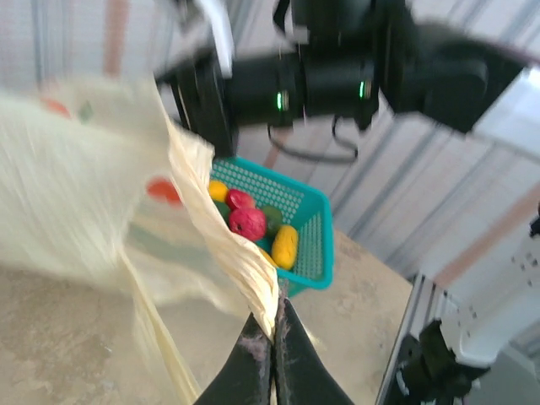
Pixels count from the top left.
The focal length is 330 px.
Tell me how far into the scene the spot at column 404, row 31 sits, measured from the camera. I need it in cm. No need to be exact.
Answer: 20 centimeters.
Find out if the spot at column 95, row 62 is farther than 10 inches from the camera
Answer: Yes.
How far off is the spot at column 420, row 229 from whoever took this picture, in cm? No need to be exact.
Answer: 76 centimeters.
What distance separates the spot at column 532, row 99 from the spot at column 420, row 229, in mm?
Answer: 585 millimeters.
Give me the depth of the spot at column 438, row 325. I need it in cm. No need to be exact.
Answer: 49 centimeters.
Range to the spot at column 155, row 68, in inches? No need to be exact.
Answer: 29 inches.
